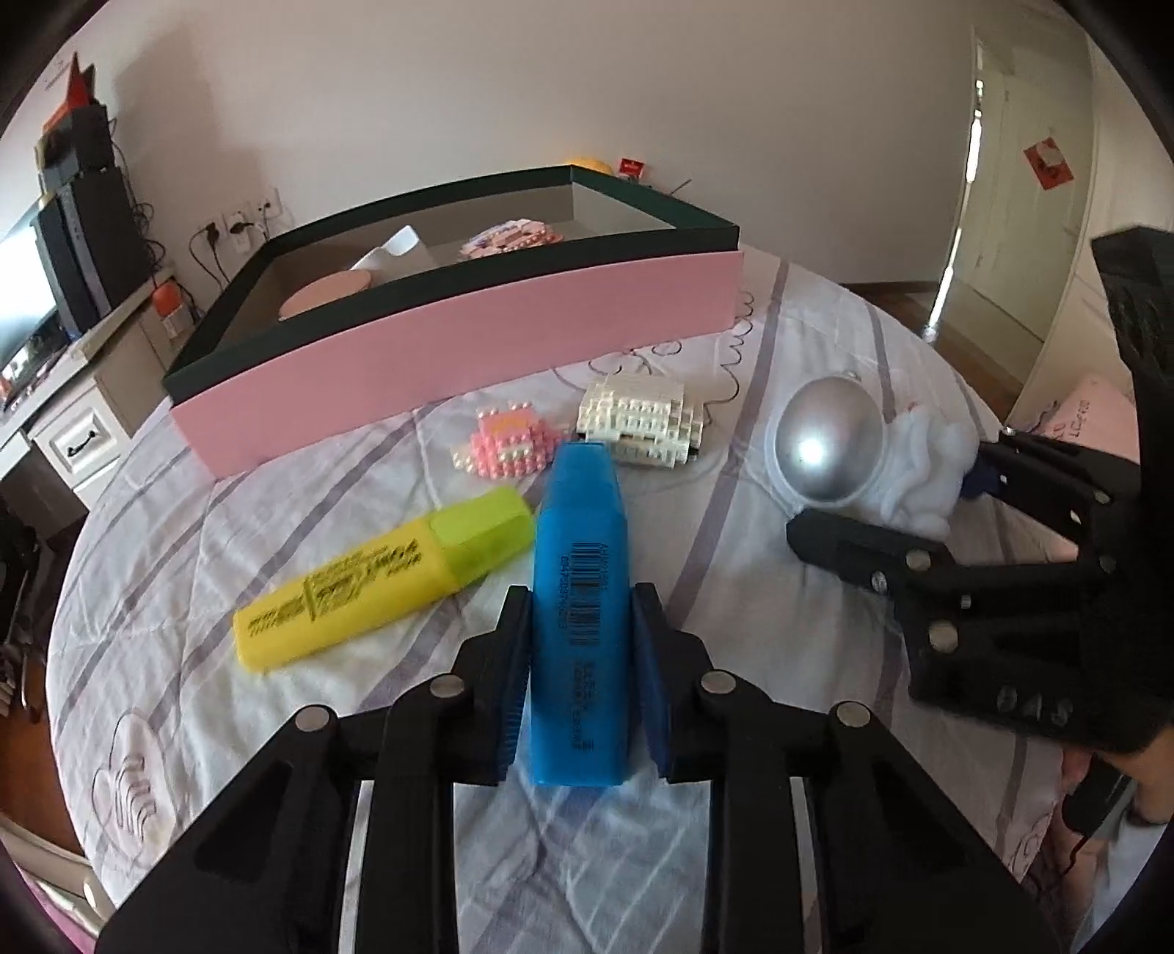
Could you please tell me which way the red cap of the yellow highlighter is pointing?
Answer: The yellow highlighter's cap is actually yellow-green rather than red, and it points to the right.
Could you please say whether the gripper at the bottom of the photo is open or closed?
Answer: Closed around an object
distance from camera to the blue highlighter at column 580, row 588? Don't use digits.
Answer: Eleven centimetres.
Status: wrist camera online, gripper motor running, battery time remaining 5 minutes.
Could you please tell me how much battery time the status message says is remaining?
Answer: The status message says 5 minutes of battery time remain.
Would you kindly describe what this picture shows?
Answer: A black gripper holds a blue highlighter over a white striped cloth, with a yellow highlighter, small brick toys, a pink box with a dark green rim and a second black gripper nearby.
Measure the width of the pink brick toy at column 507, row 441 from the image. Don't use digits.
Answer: Two centimetres.
